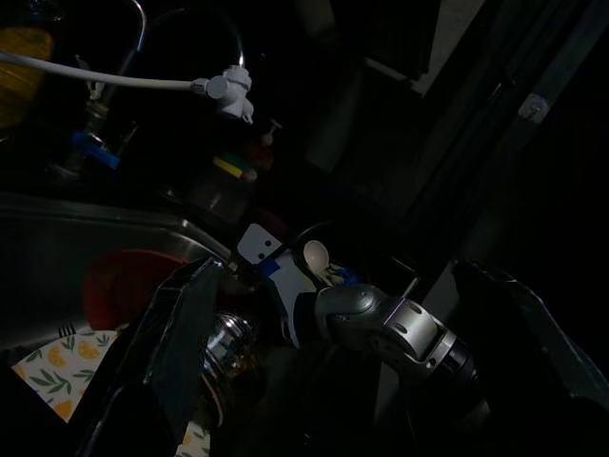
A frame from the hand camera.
(1) Camera-wise, the point at 73,61 or the point at 260,165, which is closer?
a. the point at 73,61
b. the point at 260,165
Solution: a
(2) Guess how far the point at 209,384 is from the lens.
a. 3.6 in
b. 13.4 in
c. 5.5 in
d. 8.6 in
Solution: b
(3) How far is the point at 569,48 from where the picture was taken?
a. 15.8 in
b. 62.4 in
c. 123.9 in
d. 31.4 in
Solution: d
(4) How far into the scene is the point at 551,378, counting from the camera?
a. 1.5 in
b. 4.7 in
c. 2.6 in
Solution: c
(5) Checking: how far is the point at 387,216 from my camera right now?
a. 116.8 in
b. 80.3 in
c. 38.0 in
d. 55.3 in
Solution: c
(6) Find the distance between the point at 285,259 and the camera.
a. 54.0 in
b. 103.4 in
c. 28.2 in
d. 14.7 in
Solution: d
